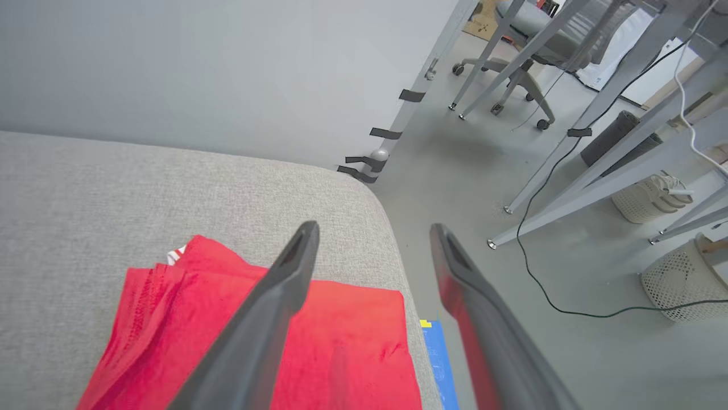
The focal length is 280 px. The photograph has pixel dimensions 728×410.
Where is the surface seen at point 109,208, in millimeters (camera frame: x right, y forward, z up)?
(-221, 237, -4)

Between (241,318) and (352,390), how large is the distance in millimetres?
171

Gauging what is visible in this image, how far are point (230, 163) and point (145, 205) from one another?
10.4 cm

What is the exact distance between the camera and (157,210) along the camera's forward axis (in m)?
0.254

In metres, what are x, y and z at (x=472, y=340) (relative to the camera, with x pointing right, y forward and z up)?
(0.028, 0.071, -0.035)

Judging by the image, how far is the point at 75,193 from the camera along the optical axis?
23.3 cm

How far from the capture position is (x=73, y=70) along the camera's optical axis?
38.4 centimetres

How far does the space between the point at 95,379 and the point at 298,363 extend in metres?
0.117

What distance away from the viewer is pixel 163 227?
0.807 feet

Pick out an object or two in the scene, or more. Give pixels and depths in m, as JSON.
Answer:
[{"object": "garment", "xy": [347, 347], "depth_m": 0.220}, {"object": "grey cushion", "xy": [114, 188], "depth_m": 0.250}]

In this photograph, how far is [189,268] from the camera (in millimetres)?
204

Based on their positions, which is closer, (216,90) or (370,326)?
(370,326)

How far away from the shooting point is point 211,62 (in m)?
0.417

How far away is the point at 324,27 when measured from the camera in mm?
405

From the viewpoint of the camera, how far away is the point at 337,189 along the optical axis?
0.381m

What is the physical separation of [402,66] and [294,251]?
0.467m

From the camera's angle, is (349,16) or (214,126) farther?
(214,126)

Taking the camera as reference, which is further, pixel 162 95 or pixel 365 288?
pixel 162 95
